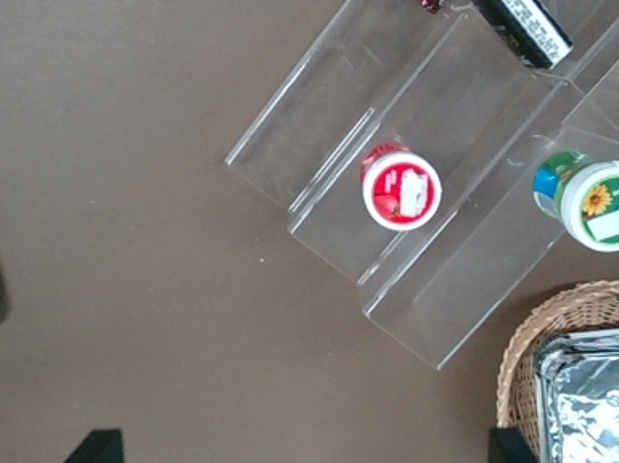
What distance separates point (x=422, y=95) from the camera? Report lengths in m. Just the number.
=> 0.568
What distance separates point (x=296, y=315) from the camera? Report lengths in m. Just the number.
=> 0.632
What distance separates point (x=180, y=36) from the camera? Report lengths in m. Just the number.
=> 0.559
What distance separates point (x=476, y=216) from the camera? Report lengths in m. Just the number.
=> 0.589
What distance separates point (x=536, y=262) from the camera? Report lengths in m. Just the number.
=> 0.550
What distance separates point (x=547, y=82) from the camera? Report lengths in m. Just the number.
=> 0.533
